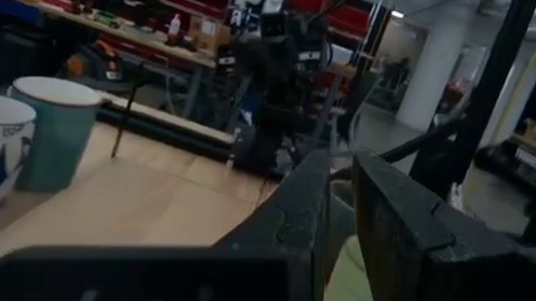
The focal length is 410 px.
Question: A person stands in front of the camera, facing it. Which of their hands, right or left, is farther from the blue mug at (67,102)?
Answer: Left.

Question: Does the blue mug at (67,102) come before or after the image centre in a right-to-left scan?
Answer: After.

